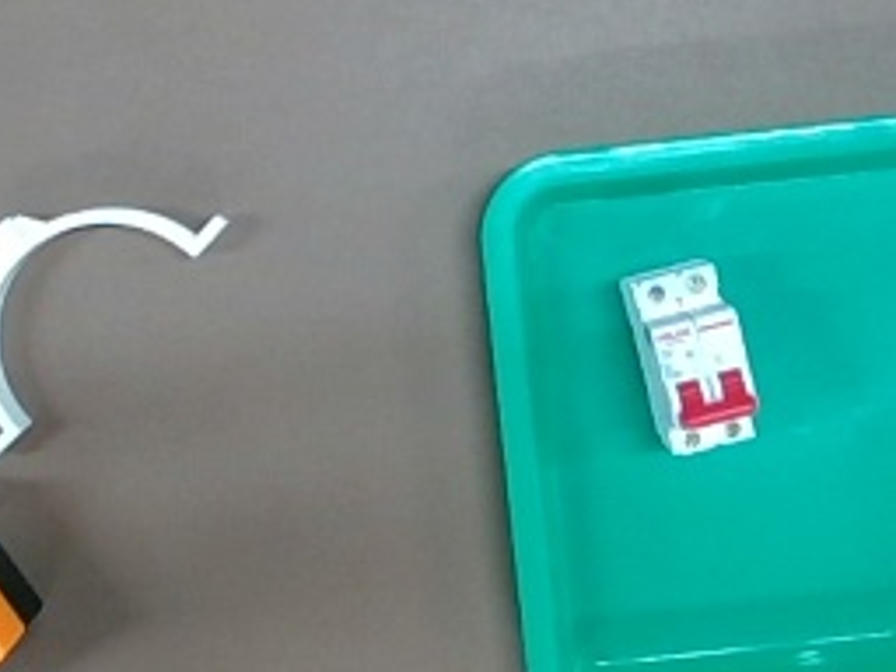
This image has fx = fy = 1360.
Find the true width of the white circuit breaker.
roughly 1.7 in
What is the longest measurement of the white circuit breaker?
roughly 3.0 in
